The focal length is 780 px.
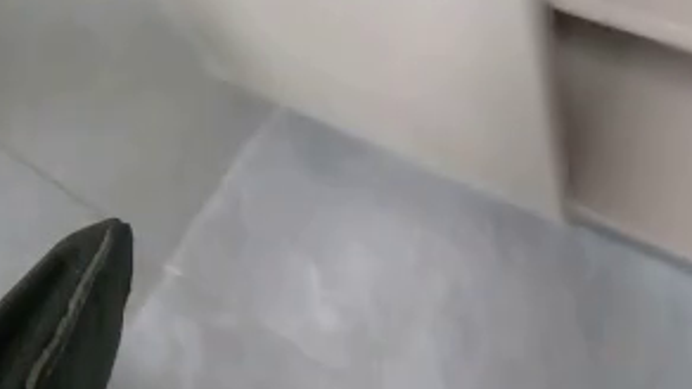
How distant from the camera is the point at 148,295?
93.0cm

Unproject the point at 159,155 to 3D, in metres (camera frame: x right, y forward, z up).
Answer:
(-0.207, 0.874, 0.042)

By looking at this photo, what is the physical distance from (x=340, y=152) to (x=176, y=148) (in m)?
0.187

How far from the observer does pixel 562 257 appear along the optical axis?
771 millimetres

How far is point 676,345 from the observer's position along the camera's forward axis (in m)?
0.690

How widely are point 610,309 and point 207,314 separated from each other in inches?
17.33

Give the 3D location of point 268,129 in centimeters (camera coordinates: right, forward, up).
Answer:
(-9.5, 96.4, 7.8)

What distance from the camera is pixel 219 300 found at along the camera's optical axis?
88.5cm

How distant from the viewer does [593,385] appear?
2.327 ft

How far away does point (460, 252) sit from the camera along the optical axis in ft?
2.666

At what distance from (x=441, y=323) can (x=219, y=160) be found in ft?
1.134

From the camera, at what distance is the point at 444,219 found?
0.833m

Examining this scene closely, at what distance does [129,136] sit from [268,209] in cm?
17.9

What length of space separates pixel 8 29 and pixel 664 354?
0.649m

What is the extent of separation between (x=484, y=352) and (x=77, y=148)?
453 millimetres

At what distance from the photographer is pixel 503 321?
2.506ft

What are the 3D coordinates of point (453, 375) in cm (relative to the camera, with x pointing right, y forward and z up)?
(10.6, 75.2, -18.0)

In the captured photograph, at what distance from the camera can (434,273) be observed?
2.660 ft
